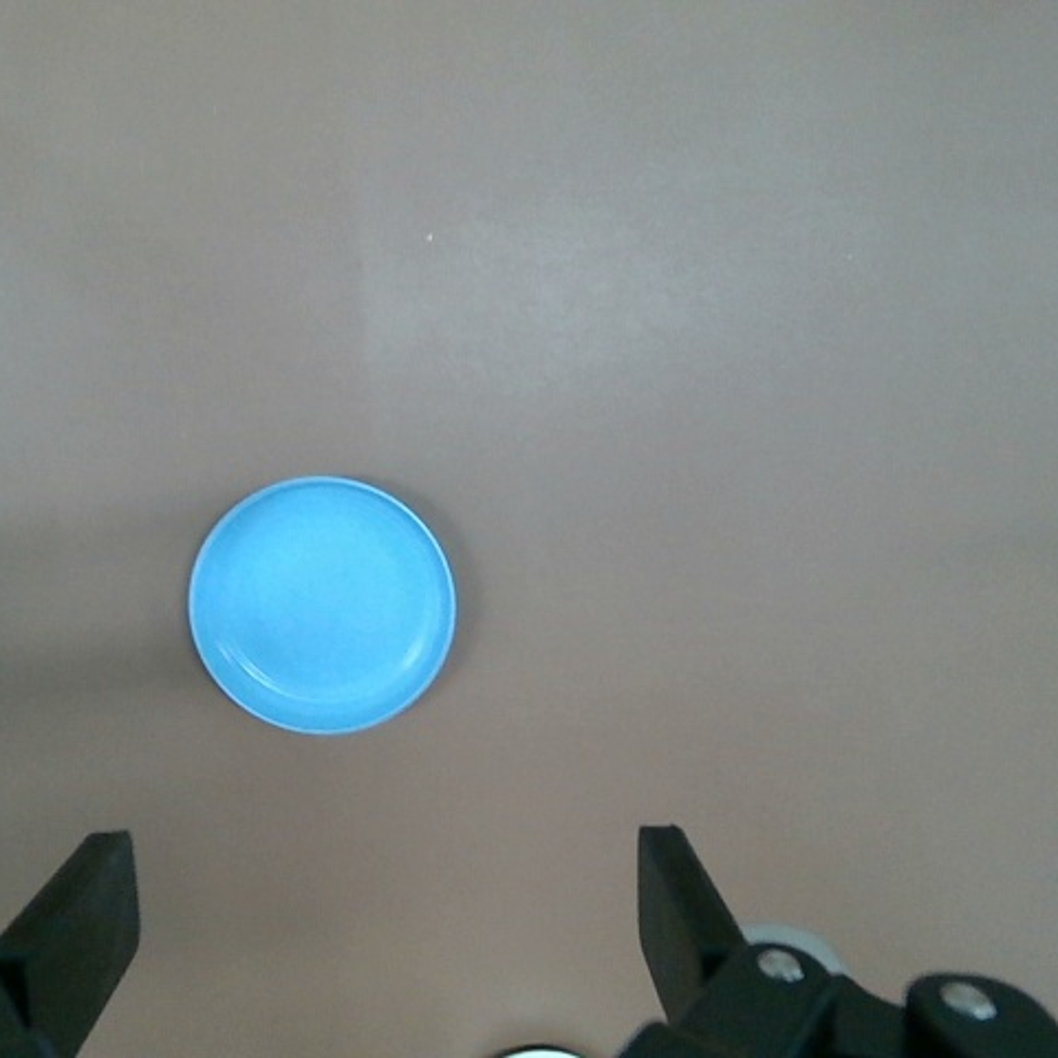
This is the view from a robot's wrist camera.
[request] In this picture, how far from the camera is the light-blue plate in m?
[reply] 0.658 meters
[request] How wide should I open the fingers to get around the light-blue plate in m?
[reply] 0.202 meters
